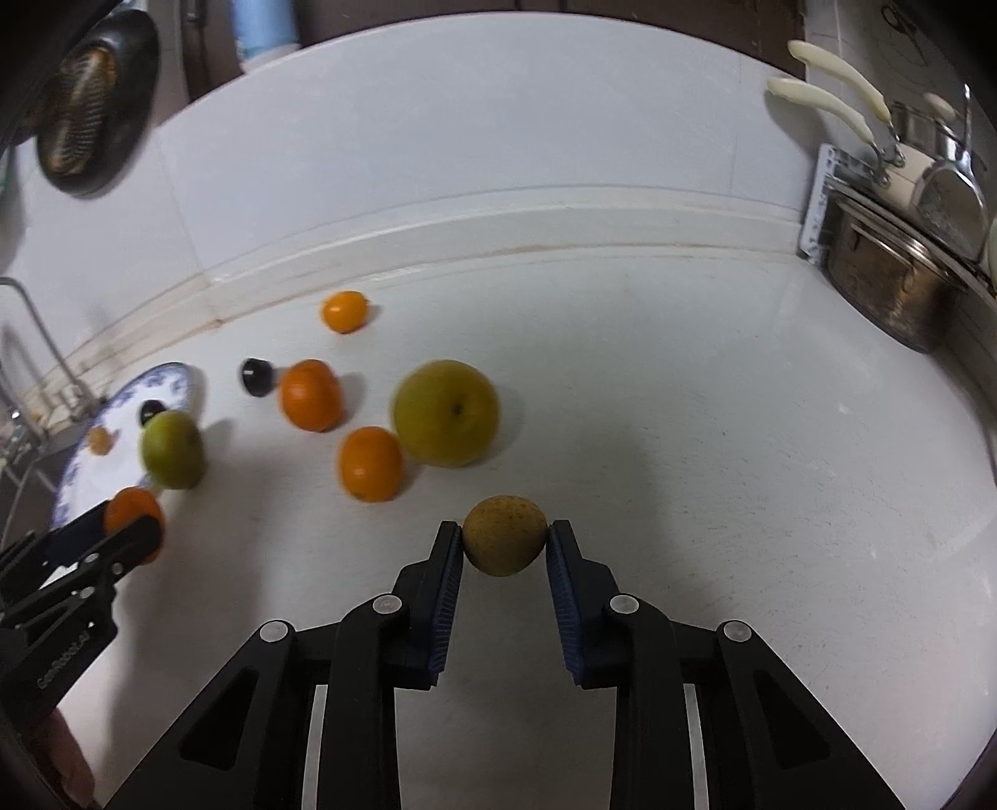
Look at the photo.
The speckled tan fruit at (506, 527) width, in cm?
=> Around 2.5 cm
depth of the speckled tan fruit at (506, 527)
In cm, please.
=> Around 10.9 cm
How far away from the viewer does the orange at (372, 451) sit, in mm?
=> Around 158 mm
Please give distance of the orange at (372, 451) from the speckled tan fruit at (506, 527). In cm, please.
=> Around 7.8 cm
